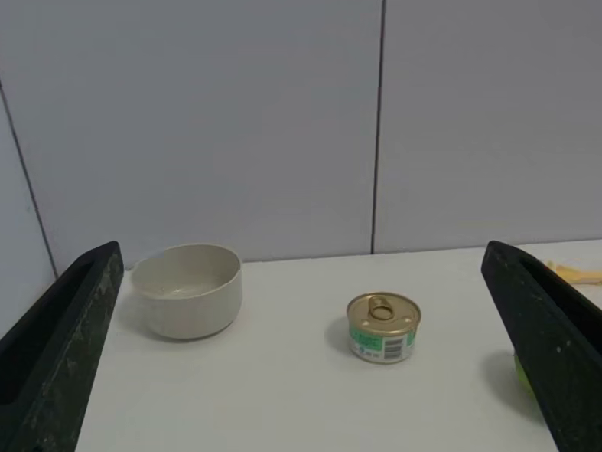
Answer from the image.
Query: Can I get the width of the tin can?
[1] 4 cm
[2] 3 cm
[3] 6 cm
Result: [3]
